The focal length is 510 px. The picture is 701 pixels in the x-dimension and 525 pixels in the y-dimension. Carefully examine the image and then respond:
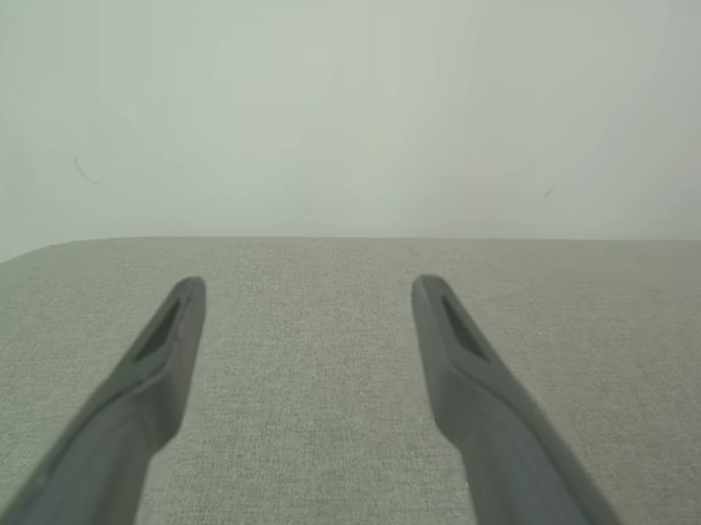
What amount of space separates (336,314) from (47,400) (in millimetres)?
191

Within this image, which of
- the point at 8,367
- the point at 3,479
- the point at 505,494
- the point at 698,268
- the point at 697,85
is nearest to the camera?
the point at 505,494

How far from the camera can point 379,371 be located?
302 millimetres

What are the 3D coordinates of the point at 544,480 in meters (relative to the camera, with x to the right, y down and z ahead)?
(0.025, 0.028, 0.066)

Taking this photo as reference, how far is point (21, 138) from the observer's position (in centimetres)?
59.1

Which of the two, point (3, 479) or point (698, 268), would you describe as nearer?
point (3, 479)

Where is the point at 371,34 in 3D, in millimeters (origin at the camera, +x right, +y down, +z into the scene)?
(24, -259, 584)

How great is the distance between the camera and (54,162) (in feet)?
1.995

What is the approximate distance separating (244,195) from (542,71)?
1.272 ft

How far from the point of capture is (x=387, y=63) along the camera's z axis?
0.599 metres

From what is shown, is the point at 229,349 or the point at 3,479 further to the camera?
the point at 229,349

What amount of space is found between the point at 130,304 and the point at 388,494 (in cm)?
23.9

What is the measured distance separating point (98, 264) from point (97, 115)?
255 mm

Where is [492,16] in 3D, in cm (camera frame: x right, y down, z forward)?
(15.9, -27.8, 58.7)

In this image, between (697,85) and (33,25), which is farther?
(697,85)

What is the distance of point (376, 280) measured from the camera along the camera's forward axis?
1.331ft

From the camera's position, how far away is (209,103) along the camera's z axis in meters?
0.598

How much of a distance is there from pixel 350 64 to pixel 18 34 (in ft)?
1.261

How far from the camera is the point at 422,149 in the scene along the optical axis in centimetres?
64.6

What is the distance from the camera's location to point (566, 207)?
2.271 feet

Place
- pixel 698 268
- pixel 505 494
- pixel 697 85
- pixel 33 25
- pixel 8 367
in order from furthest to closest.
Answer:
pixel 697 85
pixel 33 25
pixel 698 268
pixel 8 367
pixel 505 494

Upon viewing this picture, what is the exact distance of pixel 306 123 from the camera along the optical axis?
619mm

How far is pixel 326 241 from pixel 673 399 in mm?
292
